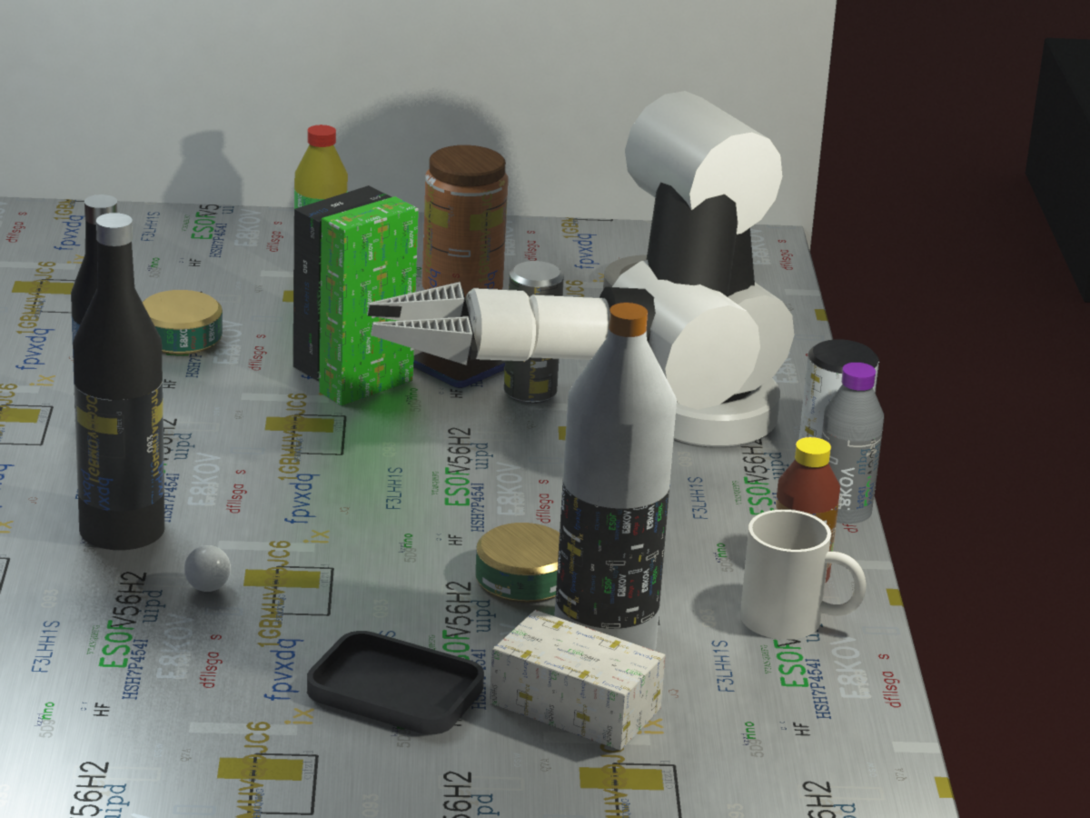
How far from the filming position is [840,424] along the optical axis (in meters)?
2.465

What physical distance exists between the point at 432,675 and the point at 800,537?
13.74 inches

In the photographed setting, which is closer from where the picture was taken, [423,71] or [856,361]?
[856,361]

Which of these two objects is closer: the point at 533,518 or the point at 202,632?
the point at 202,632

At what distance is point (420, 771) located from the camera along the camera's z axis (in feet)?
6.999

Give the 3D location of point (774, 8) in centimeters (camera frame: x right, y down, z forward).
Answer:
(25.1, -43.7, 297.6)

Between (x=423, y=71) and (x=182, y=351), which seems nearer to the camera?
(x=182, y=351)

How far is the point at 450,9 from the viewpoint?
116.84 inches

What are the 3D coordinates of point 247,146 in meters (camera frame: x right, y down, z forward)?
(-0.332, -0.292, 3.037)

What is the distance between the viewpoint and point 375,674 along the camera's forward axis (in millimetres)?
2244

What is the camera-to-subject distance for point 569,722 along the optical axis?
218.6 centimetres

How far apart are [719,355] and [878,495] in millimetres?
1688

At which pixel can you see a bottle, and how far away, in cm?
(118, 404), 233.4 cm

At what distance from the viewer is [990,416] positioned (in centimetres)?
433.3

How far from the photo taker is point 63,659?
2.246 meters

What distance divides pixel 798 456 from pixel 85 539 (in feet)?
2.076

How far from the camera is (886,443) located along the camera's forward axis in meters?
4.234

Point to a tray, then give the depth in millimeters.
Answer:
(395,682), 2236 millimeters

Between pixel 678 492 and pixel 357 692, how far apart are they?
454 mm
